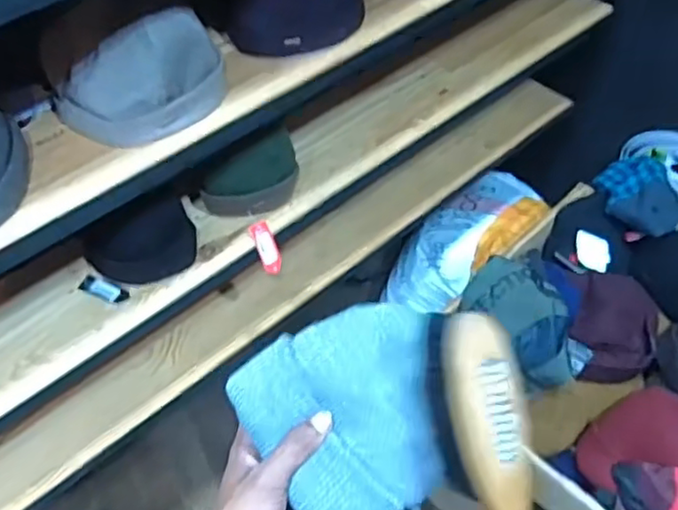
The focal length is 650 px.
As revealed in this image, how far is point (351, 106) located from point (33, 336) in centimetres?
61.9

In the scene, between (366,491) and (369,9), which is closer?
(366,491)

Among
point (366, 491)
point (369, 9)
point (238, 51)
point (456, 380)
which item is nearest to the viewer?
point (456, 380)

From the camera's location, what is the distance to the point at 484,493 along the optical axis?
1.296ft

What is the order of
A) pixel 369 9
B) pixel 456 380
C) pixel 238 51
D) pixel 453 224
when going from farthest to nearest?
pixel 453 224
pixel 369 9
pixel 238 51
pixel 456 380

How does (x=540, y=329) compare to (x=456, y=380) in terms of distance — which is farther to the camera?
(x=540, y=329)

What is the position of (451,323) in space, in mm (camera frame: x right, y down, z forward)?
(69, 43, 398)

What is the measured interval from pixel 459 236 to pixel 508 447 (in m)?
1.249

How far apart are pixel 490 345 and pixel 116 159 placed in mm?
461

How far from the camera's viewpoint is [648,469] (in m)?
0.857

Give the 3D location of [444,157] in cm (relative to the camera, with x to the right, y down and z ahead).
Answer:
(22.2, -20.5, 140.1)

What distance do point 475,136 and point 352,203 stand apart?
0.356m

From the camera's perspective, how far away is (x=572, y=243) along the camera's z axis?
1060mm

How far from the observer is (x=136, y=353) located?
3.454 ft

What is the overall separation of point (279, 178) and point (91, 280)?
298 mm

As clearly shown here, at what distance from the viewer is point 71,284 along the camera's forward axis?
33.68 inches

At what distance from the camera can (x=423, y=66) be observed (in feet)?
3.963

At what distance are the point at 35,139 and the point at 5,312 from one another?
266mm

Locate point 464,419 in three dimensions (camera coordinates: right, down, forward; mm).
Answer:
(77, 101, 394)

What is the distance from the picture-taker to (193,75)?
0.705 metres

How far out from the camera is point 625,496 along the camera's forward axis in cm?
87.2

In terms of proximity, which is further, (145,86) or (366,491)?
(145,86)

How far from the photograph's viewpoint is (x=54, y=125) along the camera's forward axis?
0.716 meters
